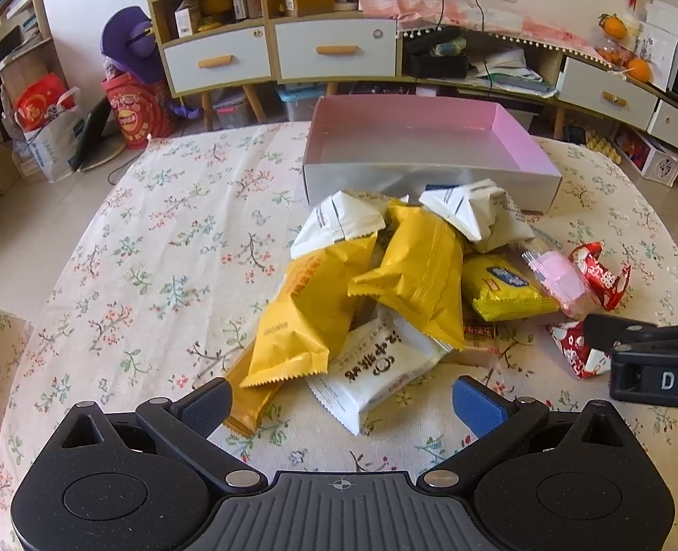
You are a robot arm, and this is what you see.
The pink wafer pack at <560, 280> has a depth from the camera of 18 cm.
The distance between the lens and the empty pink box at <429, 135> is 41 cm.
The depth at the small yellow pack at <506, 289> is 19 cm.
The distance of the small yellow pack at <506, 289> from the empty pink box at <429, 135> is about 29 cm.
The camera is separated from the surface at <390, 216> by 26 cm.
The distance separating the surface at <363, 402> and the surface at <107, 309> is roughly 25 cm.
The range from the camera to the surface at <363, 402> is 18 cm.
